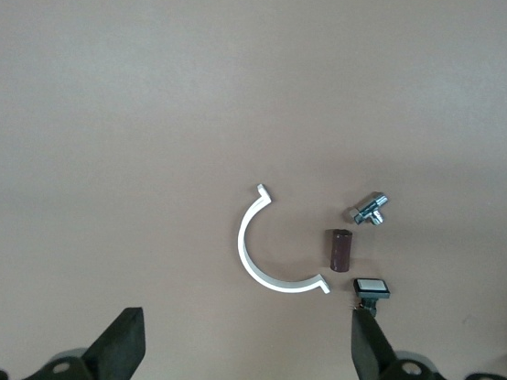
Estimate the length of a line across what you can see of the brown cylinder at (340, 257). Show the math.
Real span ≈ 6.6 cm
Edge pixels: (340, 272), (341, 230)
Span in pixels = √((341 - 340)² + (272 - 230)²) = 42 px
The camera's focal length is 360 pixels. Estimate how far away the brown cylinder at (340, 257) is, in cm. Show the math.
Depth = focal length × real span / span in pixels = 360 × 6.6 / 42 = 56.6 cm
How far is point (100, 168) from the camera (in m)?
0.54
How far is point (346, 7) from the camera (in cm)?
48.3
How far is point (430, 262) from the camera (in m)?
0.57
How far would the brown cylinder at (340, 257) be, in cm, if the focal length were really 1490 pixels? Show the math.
Depth = focal length × real span / span in pixels = 1490 × 6.6 / 42 = 234.1 cm
